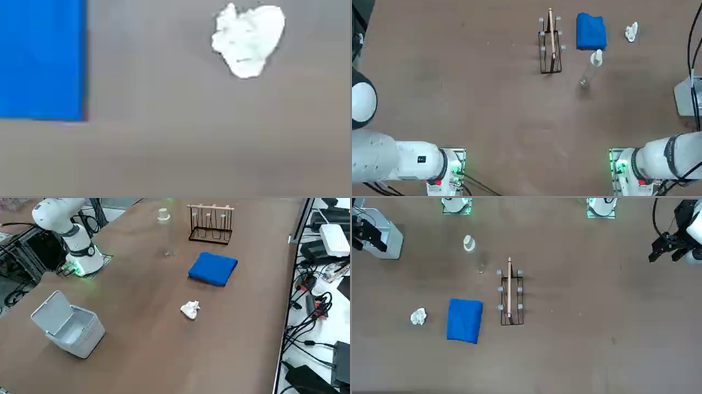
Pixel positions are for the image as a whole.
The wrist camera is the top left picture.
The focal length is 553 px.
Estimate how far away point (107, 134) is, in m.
0.625
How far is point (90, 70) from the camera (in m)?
0.615
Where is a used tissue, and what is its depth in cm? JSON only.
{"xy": [246, 40], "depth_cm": 61.1}
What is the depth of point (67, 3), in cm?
58.8
